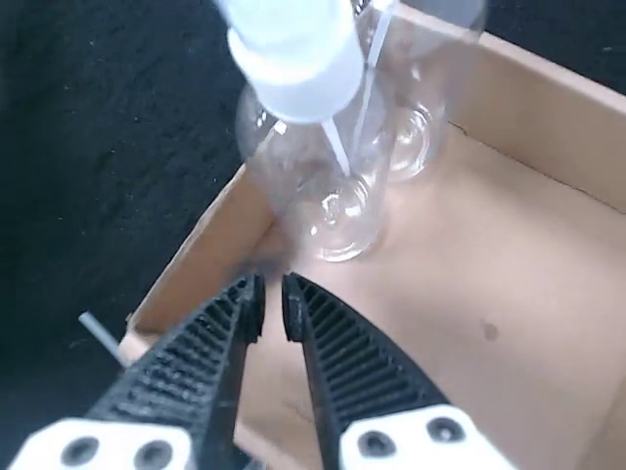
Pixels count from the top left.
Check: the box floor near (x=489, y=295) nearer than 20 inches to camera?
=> Yes
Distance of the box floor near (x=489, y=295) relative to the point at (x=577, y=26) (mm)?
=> Around 129 millimeters
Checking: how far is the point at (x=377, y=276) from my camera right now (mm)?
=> Around 182 millimeters
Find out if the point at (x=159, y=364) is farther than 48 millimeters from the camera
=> Yes
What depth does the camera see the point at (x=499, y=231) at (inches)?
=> Around 7.1 inches
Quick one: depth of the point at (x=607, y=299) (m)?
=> Around 0.168 meters
